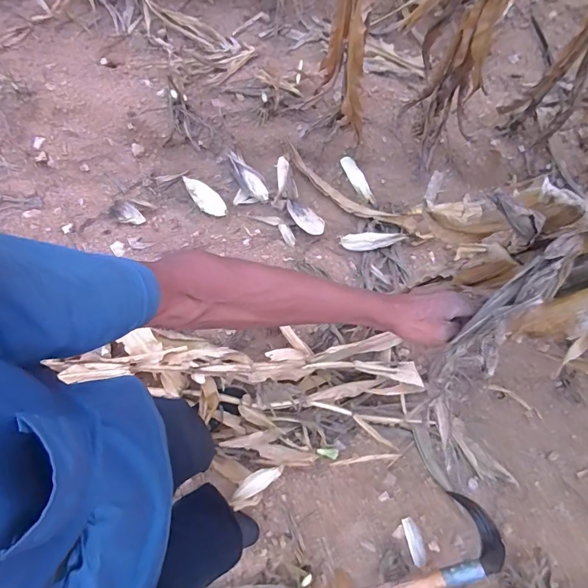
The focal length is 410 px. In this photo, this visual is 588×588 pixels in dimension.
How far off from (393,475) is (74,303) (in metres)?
1.293

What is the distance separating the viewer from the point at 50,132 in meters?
1.637

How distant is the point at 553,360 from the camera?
53.11 inches

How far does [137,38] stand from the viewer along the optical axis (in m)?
1.841

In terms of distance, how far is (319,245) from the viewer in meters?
1.529

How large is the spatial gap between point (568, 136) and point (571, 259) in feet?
4.754

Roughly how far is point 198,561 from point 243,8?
6.823 ft

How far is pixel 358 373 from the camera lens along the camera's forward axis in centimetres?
135.0

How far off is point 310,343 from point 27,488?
1.100 m

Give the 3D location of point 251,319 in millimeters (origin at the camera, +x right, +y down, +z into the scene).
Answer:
(-46, 28, 442)

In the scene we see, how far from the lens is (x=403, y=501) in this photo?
4.264 feet

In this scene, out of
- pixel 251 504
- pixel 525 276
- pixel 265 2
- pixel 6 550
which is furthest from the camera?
pixel 265 2

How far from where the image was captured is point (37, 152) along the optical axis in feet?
5.305

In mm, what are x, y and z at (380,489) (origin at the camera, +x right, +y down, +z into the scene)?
(279, 631, 1306)

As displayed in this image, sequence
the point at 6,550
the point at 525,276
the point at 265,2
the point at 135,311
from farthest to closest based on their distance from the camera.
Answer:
the point at 265,2
the point at 525,276
the point at 135,311
the point at 6,550

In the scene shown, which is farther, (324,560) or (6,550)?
(324,560)

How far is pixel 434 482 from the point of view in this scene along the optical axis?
1.331m

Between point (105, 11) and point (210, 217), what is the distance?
1.136 metres

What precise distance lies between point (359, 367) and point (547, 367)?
2.217 feet

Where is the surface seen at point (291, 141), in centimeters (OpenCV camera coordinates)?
(-0.9, -59.8, 158.8)

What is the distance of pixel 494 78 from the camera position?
179.5 cm

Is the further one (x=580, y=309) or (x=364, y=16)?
(x=364, y=16)

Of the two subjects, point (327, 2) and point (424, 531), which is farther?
point (327, 2)
